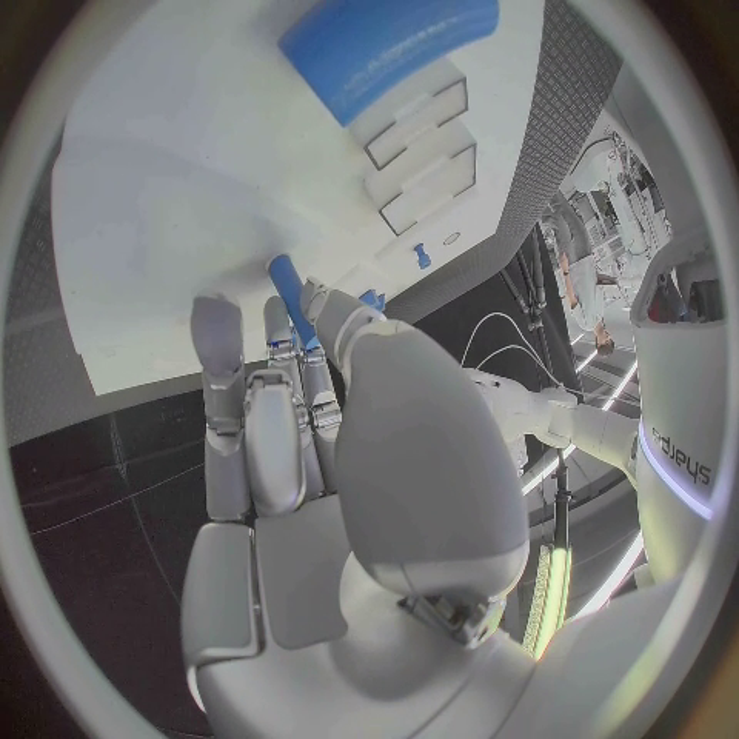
- What is the depth value of the small blue peg located at 290,297 (centimetres)? Number only.
= 12.7
- dist the small blue peg located at 290,297 to the spot at pixel 193,465 (centimetres)? Number only.
= 79.4
- Depth-wise, which is further back, the spot at pixel 193,465 or the spot at pixel 485,256?
= spot at pixel 193,465
- Camera-to-spot at pixel 502,254 range (centimetres)? Number only.
= 40.7
- How far is the spot at pixel 183,351 from me, looking through this camera (centimetres)? Number only.
= 16.5
